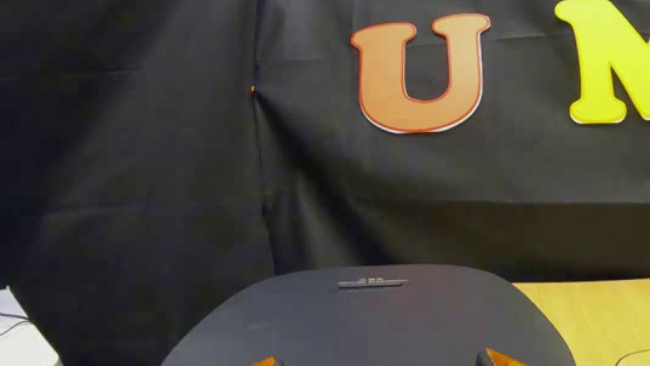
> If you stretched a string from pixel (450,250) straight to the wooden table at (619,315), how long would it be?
I'd say 37.1 centimeters.
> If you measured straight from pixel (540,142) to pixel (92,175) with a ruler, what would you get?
Approximately 91.3 centimeters.
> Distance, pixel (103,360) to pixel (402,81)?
roughly 99.3 centimeters
